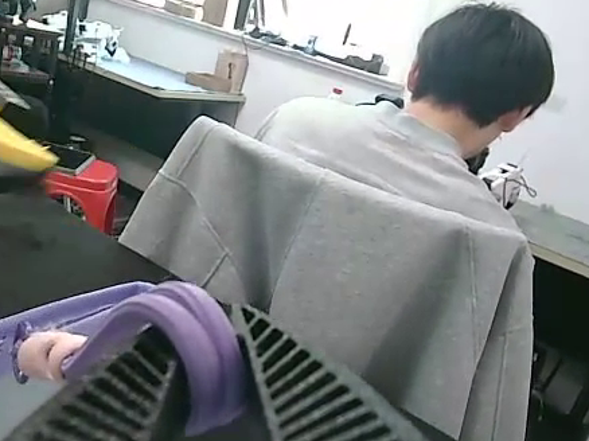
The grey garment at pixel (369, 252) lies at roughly 83.9 cm from the camera.
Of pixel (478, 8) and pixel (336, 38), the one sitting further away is pixel (336, 38).
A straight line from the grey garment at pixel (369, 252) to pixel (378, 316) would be 10.2 cm long.
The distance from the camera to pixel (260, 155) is 84.4 cm.
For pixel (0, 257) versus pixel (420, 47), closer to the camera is pixel (0, 257).
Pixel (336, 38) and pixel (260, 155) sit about 164.6 cm from each other.
